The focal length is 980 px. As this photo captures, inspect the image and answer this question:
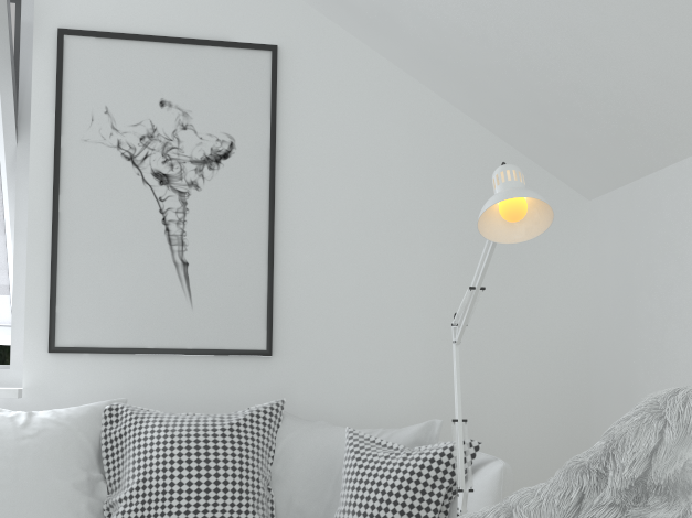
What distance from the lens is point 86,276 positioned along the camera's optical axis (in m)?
3.27

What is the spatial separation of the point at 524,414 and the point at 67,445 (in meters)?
1.57

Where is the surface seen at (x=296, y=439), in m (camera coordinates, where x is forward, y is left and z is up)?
(2.89, 0.15, -0.53)

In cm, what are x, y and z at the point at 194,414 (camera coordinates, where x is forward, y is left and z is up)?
(297, 46, -47)

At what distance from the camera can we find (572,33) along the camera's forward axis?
2612 mm

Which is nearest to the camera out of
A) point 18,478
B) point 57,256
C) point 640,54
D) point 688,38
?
point 688,38

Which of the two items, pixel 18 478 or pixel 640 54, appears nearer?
pixel 640 54

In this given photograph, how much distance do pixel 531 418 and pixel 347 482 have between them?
107cm

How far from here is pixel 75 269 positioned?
327 centimetres

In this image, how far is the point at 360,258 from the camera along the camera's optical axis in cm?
342

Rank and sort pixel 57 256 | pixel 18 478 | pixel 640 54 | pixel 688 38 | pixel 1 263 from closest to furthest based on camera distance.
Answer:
1. pixel 688 38
2. pixel 640 54
3. pixel 18 478
4. pixel 57 256
5. pixel 1 263

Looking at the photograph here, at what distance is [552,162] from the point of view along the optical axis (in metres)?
3.45

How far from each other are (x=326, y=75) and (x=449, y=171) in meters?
0.55

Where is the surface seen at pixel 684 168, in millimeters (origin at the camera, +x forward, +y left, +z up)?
(2846, -996, 268)

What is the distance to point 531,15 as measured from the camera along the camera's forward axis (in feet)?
8.72

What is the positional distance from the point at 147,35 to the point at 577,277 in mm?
1716

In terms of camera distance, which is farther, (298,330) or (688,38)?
(298,330)

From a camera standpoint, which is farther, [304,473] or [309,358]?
[309,358]

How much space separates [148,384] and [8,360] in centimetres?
455

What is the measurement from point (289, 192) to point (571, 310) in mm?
1095

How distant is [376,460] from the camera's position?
258 cm

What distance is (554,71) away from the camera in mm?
2853

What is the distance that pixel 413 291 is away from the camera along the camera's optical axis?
3.43 m
